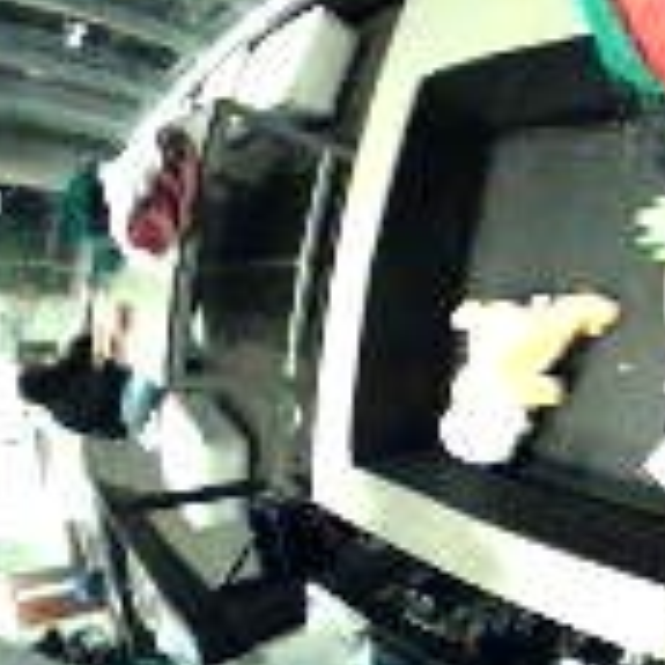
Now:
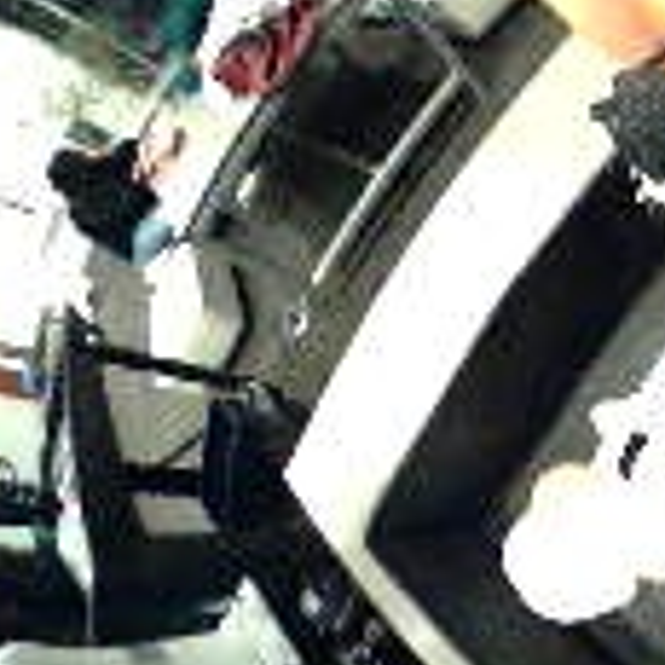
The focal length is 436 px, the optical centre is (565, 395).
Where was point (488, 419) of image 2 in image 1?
[400, 357]
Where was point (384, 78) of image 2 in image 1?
[269, 184]
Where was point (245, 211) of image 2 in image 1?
[206, 349]
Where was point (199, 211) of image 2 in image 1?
[170, 358]
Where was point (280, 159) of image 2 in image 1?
[214, 291]
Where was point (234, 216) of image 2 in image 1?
[199, 358]
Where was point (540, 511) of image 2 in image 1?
[455, 400]
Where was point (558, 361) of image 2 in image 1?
[432, 306]
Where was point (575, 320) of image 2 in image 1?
[429, 275]
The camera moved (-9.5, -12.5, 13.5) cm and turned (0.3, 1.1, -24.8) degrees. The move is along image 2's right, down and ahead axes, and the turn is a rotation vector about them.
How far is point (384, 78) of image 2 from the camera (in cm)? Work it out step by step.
Same point in image 1: (269, 184)
Lens distortion: too large to triangulate
Depth by eye ≈ 171.3 cm
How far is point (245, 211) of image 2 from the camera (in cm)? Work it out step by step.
Same point in image 1: (206, 349)
Lens distortion: too large to triangulate
Depth by eye ≈ 194.8 cm
